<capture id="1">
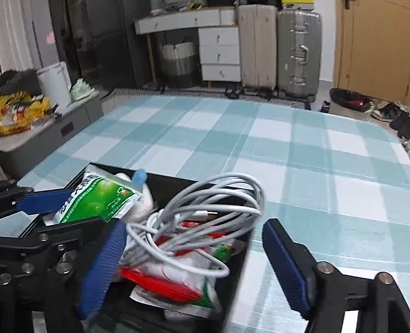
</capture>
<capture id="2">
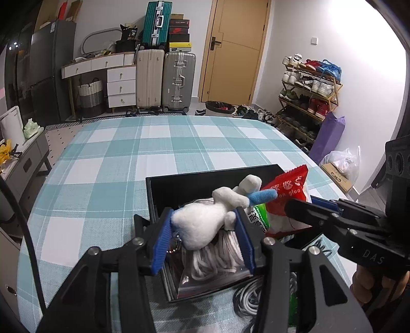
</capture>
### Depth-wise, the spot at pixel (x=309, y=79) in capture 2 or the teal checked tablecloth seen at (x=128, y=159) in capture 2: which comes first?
teal checked tablecloth seen at (x=128, y=159) in capture 2

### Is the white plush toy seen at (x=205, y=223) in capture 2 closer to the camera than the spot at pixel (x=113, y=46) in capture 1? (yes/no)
yes

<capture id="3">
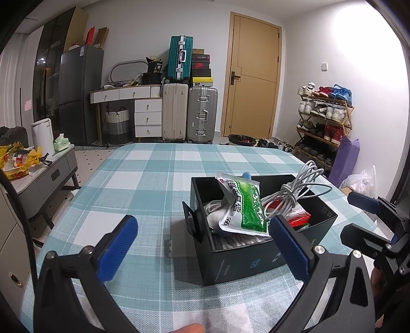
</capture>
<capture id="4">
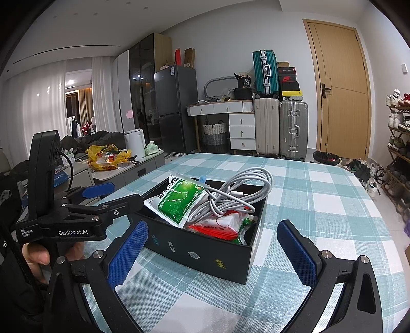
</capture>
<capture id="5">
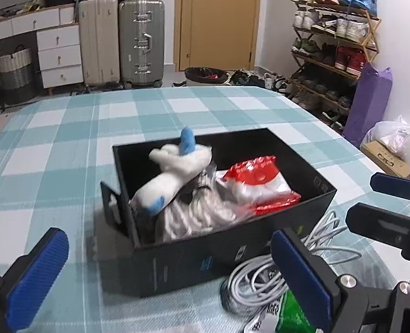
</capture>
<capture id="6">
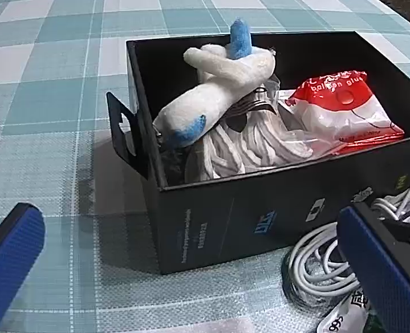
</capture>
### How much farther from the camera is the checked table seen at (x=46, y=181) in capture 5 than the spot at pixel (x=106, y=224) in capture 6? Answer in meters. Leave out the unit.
0.062

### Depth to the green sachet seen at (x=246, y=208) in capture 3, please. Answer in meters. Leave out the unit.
0.162

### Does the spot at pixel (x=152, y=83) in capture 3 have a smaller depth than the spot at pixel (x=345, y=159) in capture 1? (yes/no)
no

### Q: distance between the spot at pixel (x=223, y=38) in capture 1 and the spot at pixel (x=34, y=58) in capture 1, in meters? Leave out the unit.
2.878

